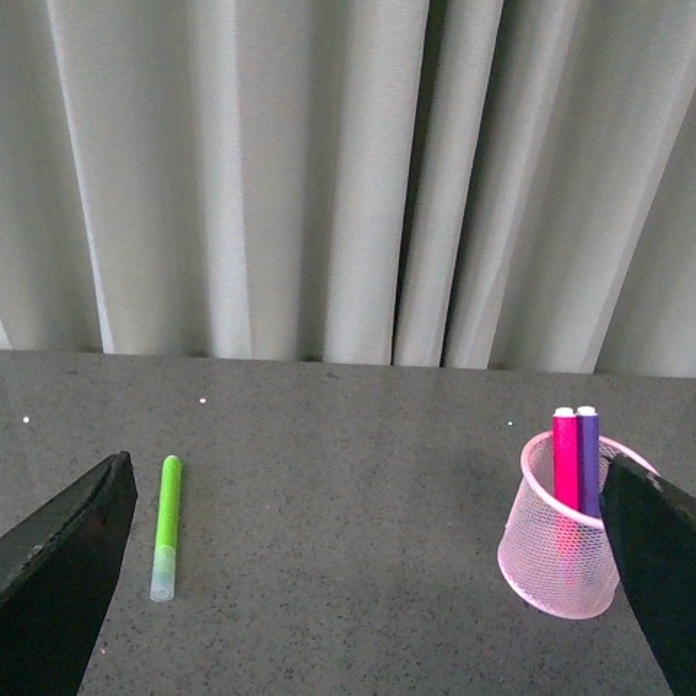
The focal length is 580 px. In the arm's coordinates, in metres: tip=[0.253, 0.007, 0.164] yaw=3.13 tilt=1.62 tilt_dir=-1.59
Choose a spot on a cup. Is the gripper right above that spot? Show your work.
Cup: pixel (556, 551)
Spot straight below the gripper: below the picture
Error right in the picture ≈ 0.157 m
Error up in the picture ≈ 0.192 m
Picture right, in the arm's axes = (cos(yaw), sin(yaw)) = (cos(3.13), sin(3.13)) = (-1.000, 0.012)
Picture up, in the arm's axes = (-sin(yaw), cos(yaw)) = (-0.012, -1.000)
Move = error right * picture right + error up * picture up = 0.157 * (-1.000, 0.012) + 0.192 * (-0.012, -1.000) = (-0.159, -0.190) m
Target = tip + move = (0.253, 0.007) + (-0.159, -0.190) = (0.094, -0.183) m
Distance to move = sqrt((-0.159)^2 + (-0.190)^2) = 0.248 m
Lined up (within 0.02 m)? 0.248 >= 0.02, so no
